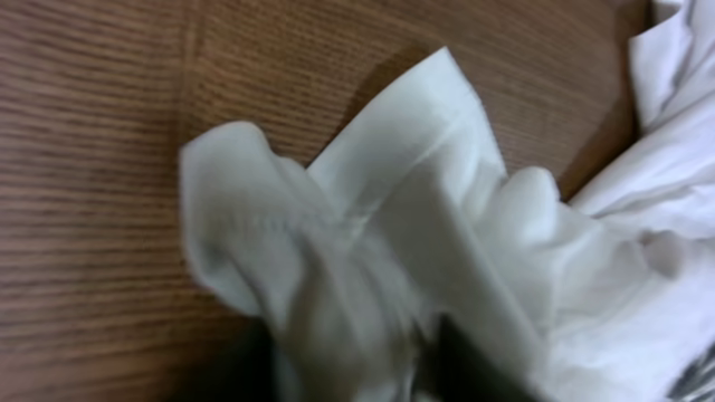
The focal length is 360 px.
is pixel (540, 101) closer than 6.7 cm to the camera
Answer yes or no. No.
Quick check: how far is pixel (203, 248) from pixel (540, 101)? 14 cm.
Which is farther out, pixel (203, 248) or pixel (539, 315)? Pixel (539, 315).
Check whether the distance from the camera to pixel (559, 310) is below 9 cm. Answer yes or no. No.
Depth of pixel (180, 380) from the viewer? 9 cm.
